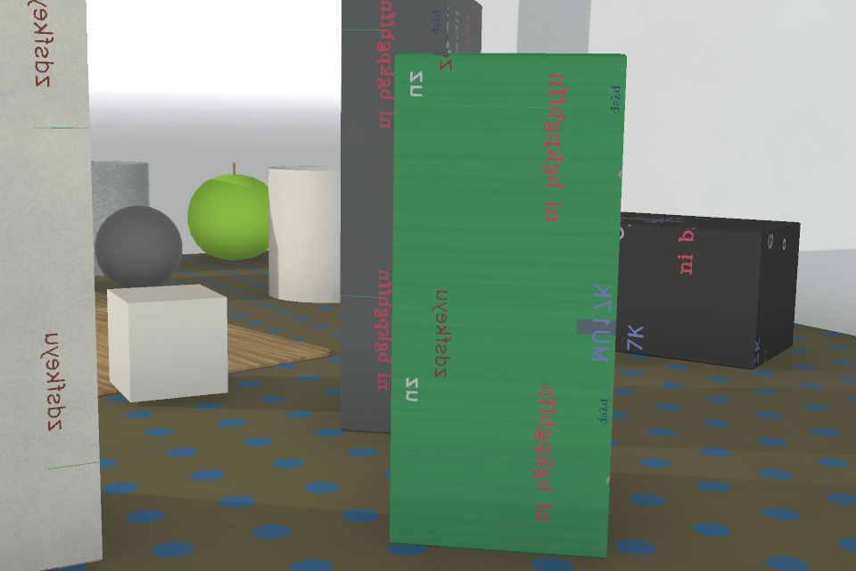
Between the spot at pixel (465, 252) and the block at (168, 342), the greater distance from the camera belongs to the block at (168, 342).
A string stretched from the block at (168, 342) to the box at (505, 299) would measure 8.6 inches.
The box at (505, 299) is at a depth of 12.0 inches.
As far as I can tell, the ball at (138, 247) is 29.4 inches from the camera.
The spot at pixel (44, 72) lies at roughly 11.0 inches from the camera.
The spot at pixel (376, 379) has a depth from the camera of 16.9 inches.
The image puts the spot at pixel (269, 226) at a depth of 30.2 inches.
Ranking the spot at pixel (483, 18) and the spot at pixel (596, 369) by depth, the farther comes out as the spot at pixel (483, 18).
